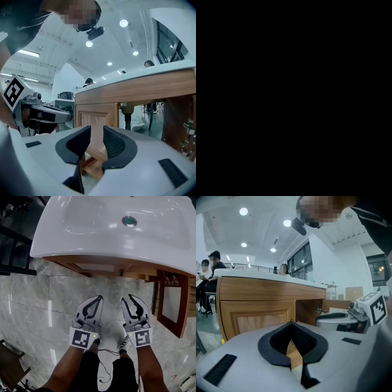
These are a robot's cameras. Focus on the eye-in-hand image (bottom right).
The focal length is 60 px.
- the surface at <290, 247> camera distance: 415 centimeters
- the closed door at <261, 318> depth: 17 centimeters
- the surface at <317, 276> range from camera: 276 centimeters
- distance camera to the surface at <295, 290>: 25 centimeters
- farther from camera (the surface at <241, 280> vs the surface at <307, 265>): the surface at <307, 265>
